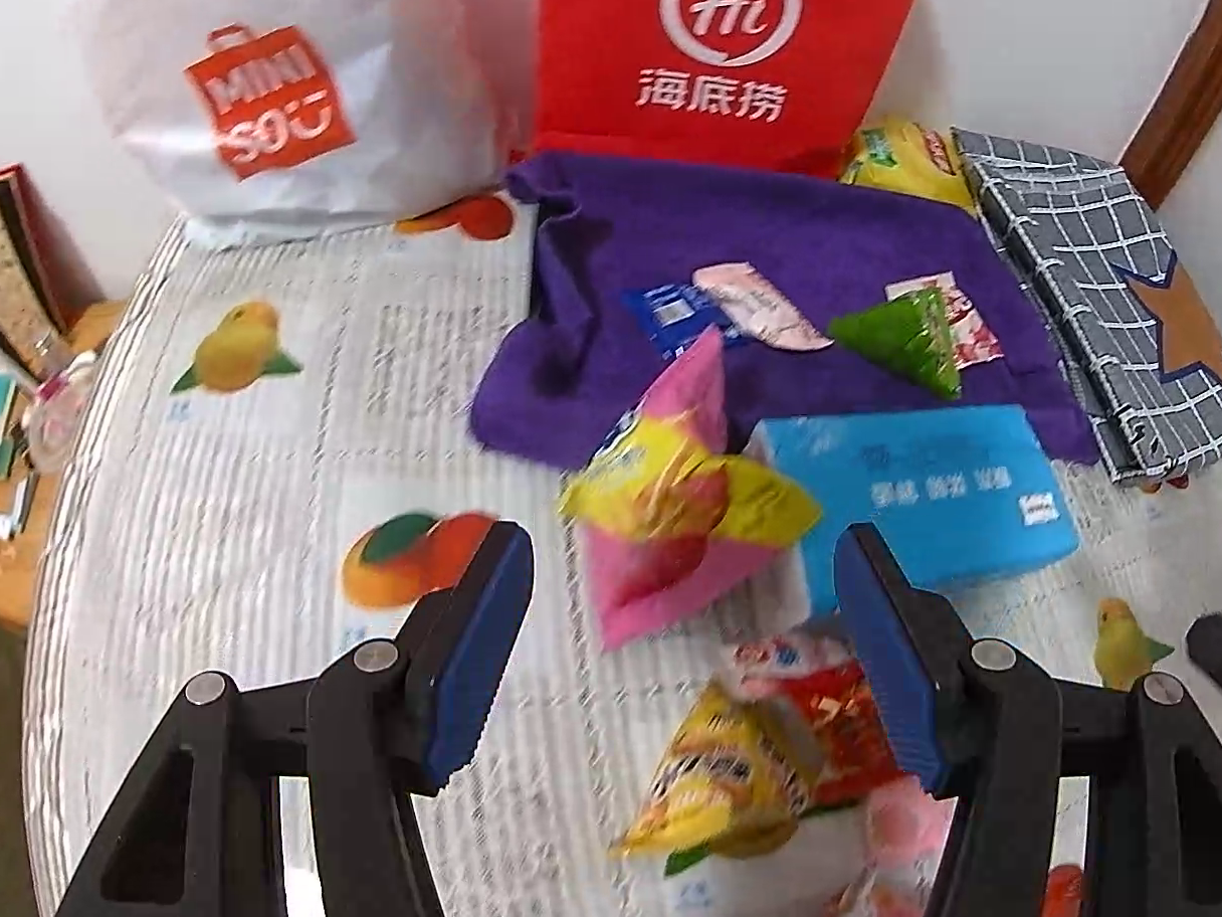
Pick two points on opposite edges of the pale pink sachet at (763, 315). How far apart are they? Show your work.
True size ~ 7.3 cm
Edges: (712, 265), (800, 351)
Apparent size = sqrt((800 - 712)**2 + (351 - 265)**2) = 123 px
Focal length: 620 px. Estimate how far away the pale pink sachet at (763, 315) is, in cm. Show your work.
Depth = focal length * true size / apparent size = 620 * 7.3 / 123 = 36.8 cm
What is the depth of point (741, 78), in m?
0.359
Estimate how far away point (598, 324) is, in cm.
34.1
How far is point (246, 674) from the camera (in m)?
0.191
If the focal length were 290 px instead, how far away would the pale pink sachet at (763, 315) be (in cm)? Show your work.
Depth = focal length * true size / apparent size = 290 * 7.3 / 123 = 17.2 cm
